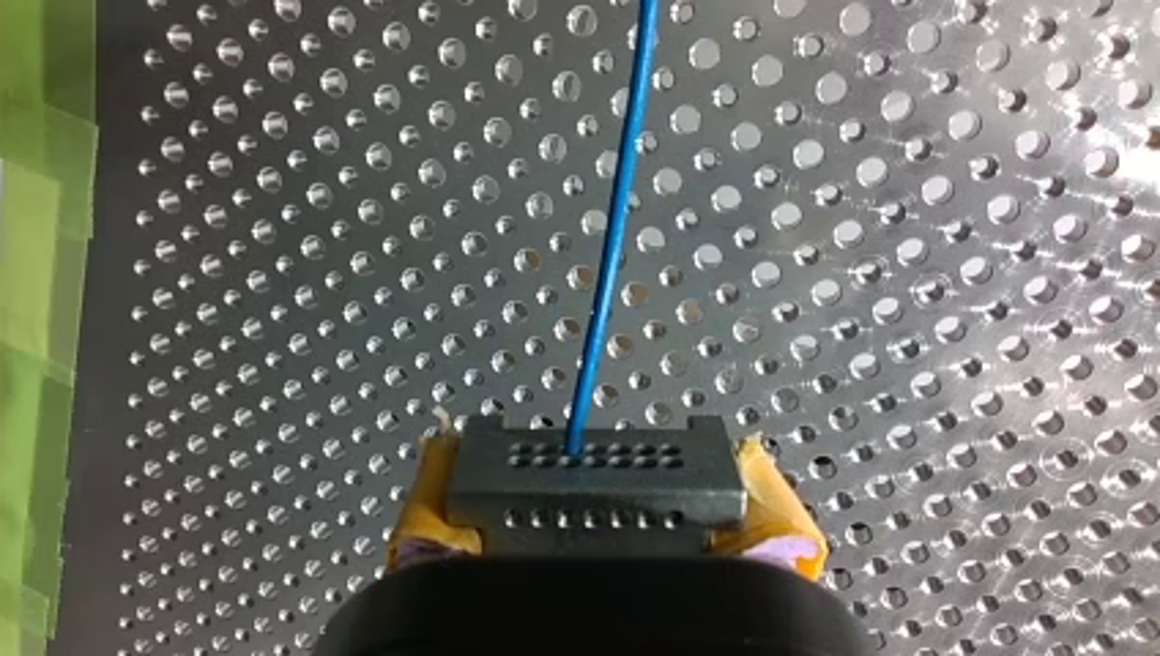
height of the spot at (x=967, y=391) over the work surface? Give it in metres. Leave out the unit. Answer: 0.000
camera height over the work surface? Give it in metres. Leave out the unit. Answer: 0.273
